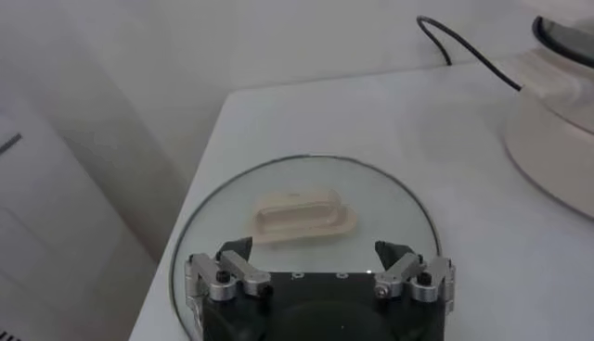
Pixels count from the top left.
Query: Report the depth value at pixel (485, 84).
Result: 546 millimeters
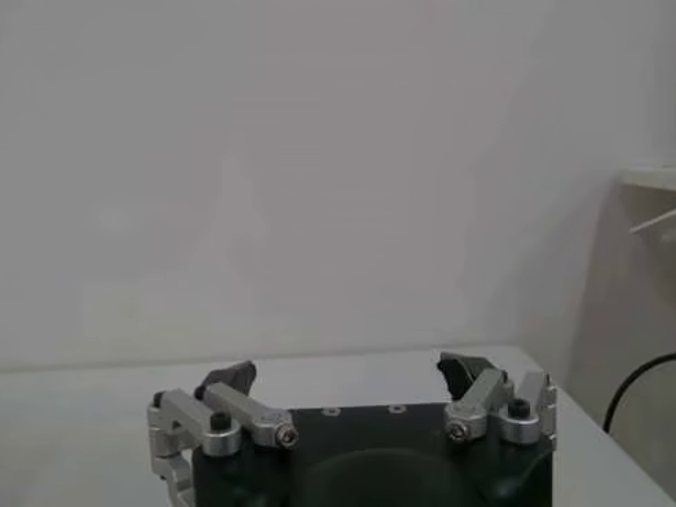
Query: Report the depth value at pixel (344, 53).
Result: 470 millimeters
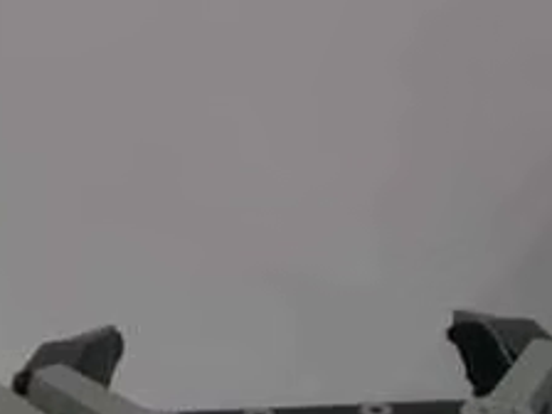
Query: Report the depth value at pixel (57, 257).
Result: 510 millimeters
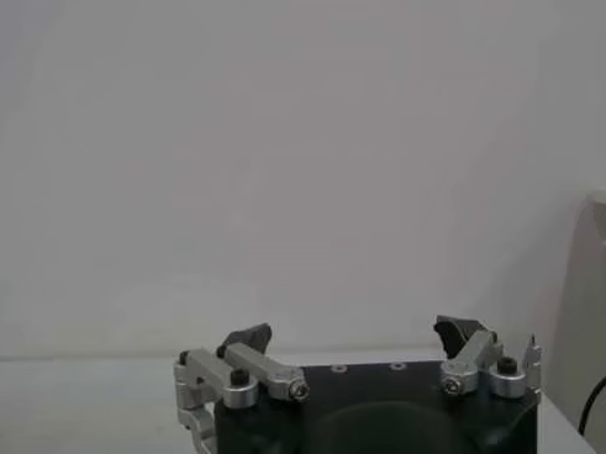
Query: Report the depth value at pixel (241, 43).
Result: 490 millimeters
